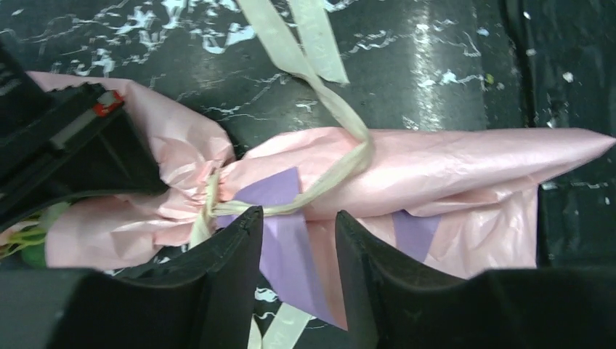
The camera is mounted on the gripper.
What is the forward (approach-axis) distance from the jaw tips to the shiny pink wrapping paper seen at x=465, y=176 (cm)?
Only counting the approach direction, the shiny pink wrapping paper is forward of the fingertip plane by 2.2 centimeters.
Tell me the sideways distance I'd have to cover to line up with the shiny pink wrapping paper. I need it in cm.
For the fingers to line up with the shiny pink wrapping paper, the hand should shift 8.7 centimeters to the right.
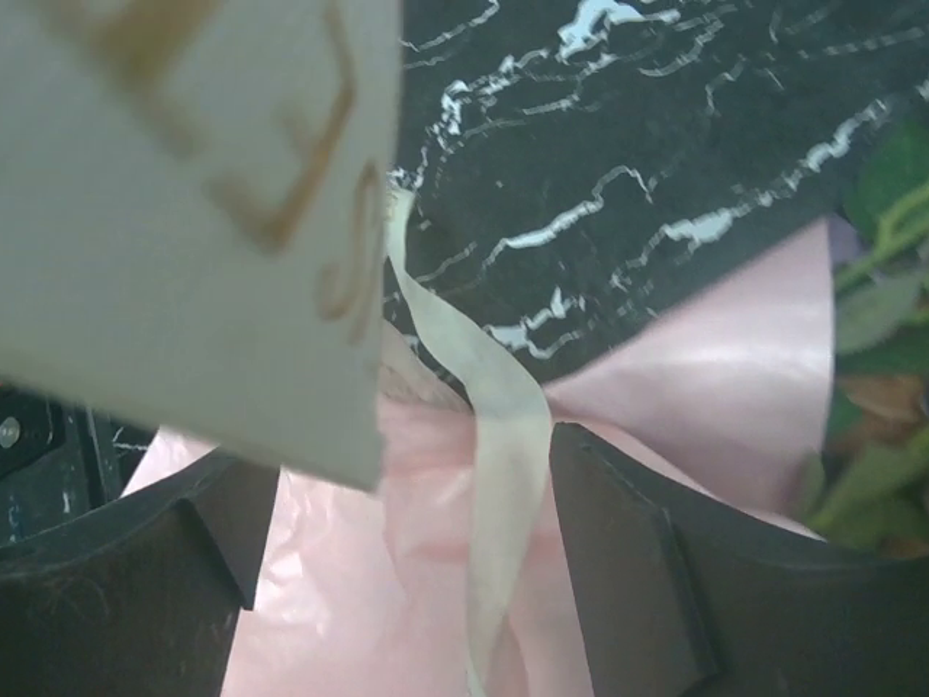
Tell me the sideways distance I'd have to cover to line up with the beige ribbon. I need it in cm.
For the fingers to line up with the beige ribbon, the hand should shift 3.0 centimeters to the right.
